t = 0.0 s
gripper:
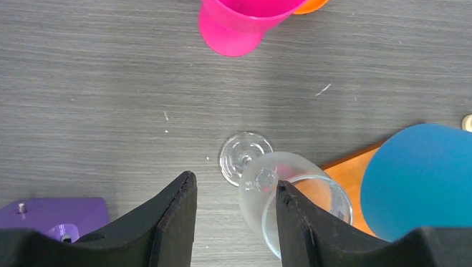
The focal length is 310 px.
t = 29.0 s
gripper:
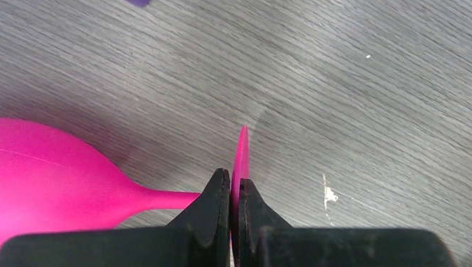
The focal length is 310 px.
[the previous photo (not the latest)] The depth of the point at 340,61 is 37.1 cm.
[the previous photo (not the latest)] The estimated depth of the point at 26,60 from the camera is 33.2 cm.
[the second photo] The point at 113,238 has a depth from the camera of 3.4 cm.
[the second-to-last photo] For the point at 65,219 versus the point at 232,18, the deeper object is the point at 65,219.
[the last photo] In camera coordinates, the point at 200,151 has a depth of 18.6 cm.
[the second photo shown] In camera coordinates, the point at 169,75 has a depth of 17.6 cm.
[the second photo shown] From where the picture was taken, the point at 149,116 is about 18.3 cm away.
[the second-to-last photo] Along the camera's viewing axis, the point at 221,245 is 36.9 cm out.
